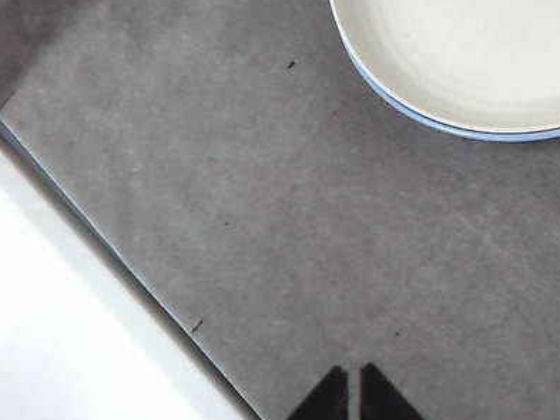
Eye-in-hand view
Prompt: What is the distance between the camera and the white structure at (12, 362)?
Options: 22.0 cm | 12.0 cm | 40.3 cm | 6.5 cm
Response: 40.3 cm

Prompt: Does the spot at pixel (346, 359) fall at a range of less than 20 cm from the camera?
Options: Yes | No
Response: No

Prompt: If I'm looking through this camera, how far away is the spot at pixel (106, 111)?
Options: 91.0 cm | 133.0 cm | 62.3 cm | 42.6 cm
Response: 42.6 cm

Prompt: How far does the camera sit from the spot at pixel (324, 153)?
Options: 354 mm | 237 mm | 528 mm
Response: 354 mm

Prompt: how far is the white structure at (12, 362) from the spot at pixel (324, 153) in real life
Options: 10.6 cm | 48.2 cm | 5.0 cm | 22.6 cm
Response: 22.6 cm

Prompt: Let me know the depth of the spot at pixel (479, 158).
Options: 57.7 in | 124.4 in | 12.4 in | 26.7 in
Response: 12.4 in

